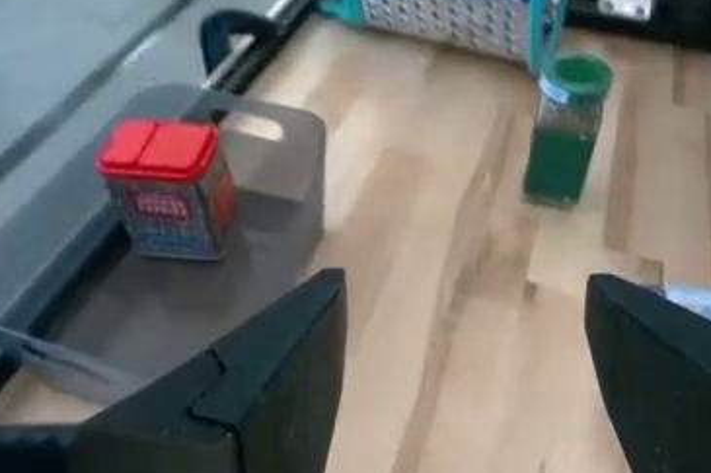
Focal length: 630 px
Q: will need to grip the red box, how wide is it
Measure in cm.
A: about 7.2 cm
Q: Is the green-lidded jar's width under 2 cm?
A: nope
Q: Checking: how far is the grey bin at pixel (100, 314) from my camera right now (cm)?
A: about 39.5 cm
